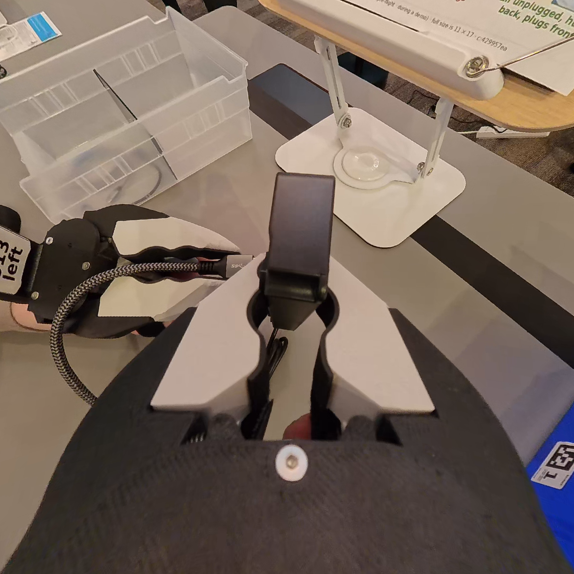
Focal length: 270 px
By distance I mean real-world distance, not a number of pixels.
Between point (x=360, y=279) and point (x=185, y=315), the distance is 9.6 in.
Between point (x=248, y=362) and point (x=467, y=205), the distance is 14.4 in.
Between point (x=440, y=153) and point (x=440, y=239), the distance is 5.6 in.
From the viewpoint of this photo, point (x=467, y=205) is 12.8 in away.
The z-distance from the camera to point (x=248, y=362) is 2.9 in.
